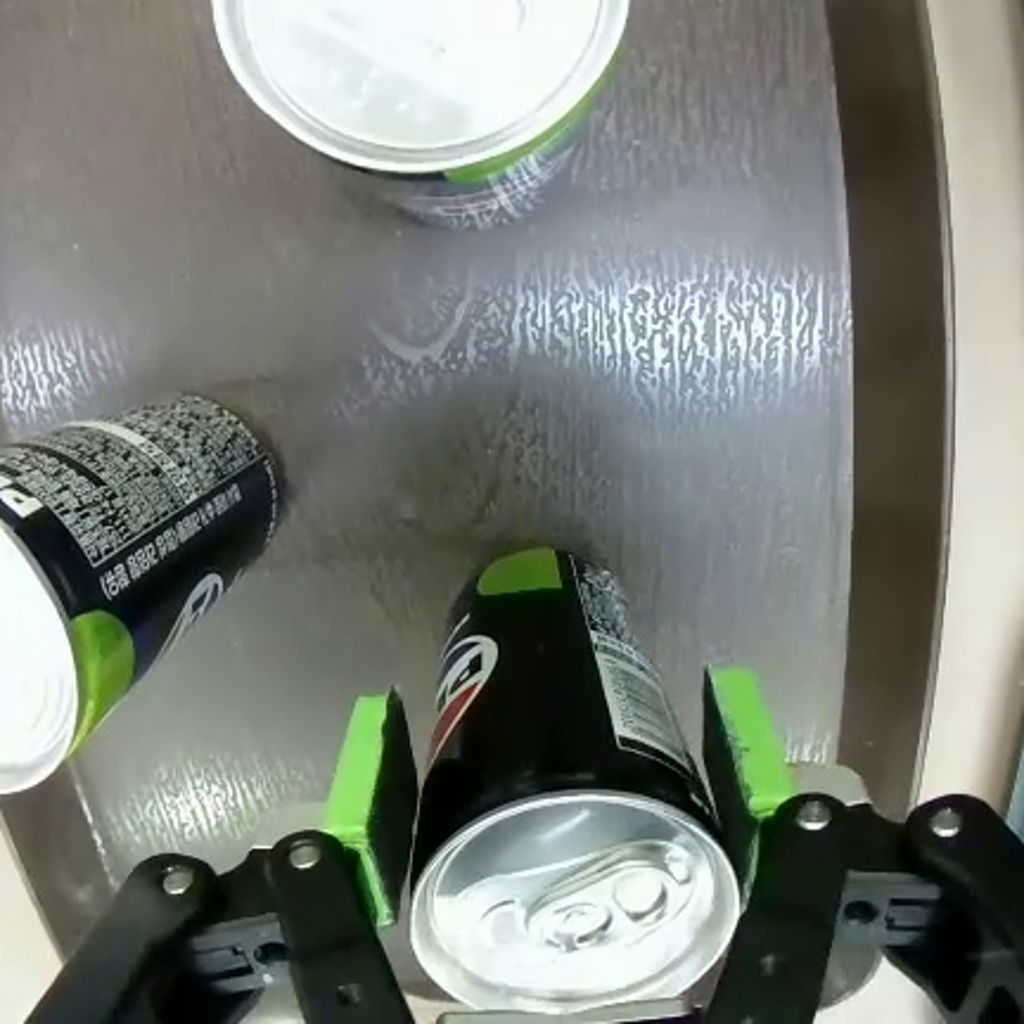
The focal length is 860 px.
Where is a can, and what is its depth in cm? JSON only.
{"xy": [572, 875], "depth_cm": 10.9}
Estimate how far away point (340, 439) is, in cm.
22.4
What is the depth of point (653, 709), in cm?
13.9
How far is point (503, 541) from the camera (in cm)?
23.1
